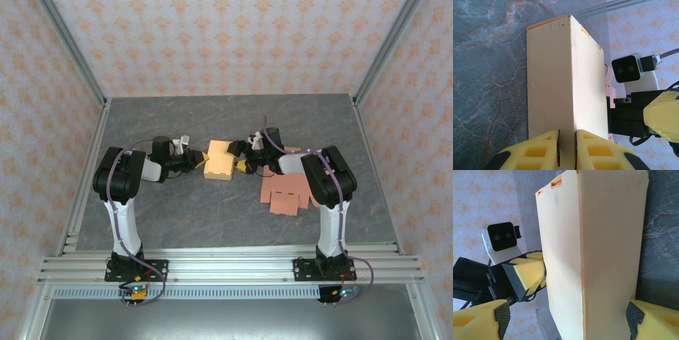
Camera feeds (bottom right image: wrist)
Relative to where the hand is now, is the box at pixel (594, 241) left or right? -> I'm going with right.
